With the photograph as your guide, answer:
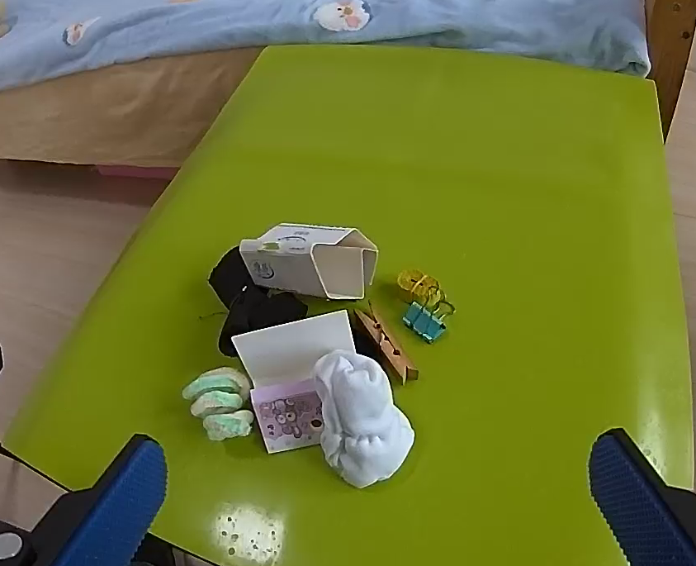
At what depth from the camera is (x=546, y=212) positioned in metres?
0.374

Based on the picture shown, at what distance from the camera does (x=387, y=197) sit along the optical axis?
0.404m

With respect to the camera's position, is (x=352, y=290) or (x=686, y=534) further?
(x=352, y=290)

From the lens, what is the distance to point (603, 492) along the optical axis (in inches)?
3.70

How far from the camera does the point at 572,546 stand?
0.723ft

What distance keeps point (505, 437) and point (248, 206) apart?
275 mm

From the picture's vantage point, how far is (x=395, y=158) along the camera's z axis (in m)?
0.437

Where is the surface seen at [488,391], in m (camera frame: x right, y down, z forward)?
(0.082, 0.064, 0.287)

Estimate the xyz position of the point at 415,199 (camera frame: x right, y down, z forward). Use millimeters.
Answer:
(54, -67, 400)

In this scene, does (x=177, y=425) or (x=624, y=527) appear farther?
(x=177, y=425)

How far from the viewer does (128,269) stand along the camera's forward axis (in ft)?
1.293

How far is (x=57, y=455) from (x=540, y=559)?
0.306m

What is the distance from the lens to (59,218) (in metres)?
1.112

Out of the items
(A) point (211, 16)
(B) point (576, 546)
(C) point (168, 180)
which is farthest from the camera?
(C) point (168, 180)

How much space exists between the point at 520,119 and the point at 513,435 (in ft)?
1.046

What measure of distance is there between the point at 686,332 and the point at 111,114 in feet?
3.091

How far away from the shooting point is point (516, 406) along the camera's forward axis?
0.278 metres

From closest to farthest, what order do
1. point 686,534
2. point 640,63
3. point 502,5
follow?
point 686,534 < point 640,63 < point 502,5

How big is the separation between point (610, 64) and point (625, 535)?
1.912ft

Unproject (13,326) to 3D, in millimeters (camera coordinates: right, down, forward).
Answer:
(-713, 87, 909)

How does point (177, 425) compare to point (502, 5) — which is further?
point (502, 5)

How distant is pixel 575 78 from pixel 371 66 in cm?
23.6

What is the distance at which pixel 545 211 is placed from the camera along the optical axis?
375 millimetres
